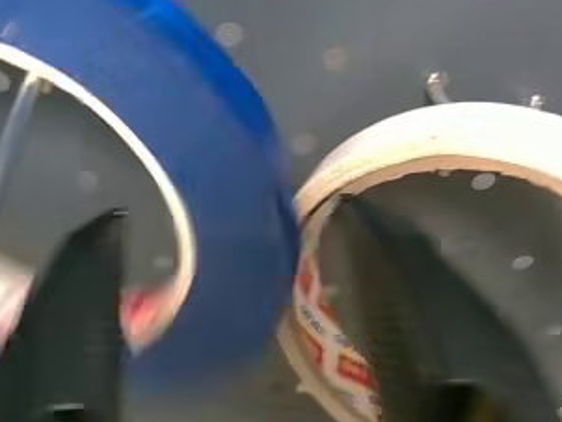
What's the camera's distance to point (549, 62)?
(1) 16cm (2) 11cm (3) 22cm
1
What's the camera's distance to point (542, 199)?
(1) 12cm (2) 18cm (3) 37cm (4) 26cm
2
What's the camera's distance to point (147, 233)?
(1) 17cm (2) 28cm
1
What's the camera's distance to point (92, 393)?
(1) 3cm (2) 5cm (3) 9cm
3
What's the camera's distance to point (41, 363)?
(1) 4cm (2) 9cm (3) 40cm (4) 19cm
2
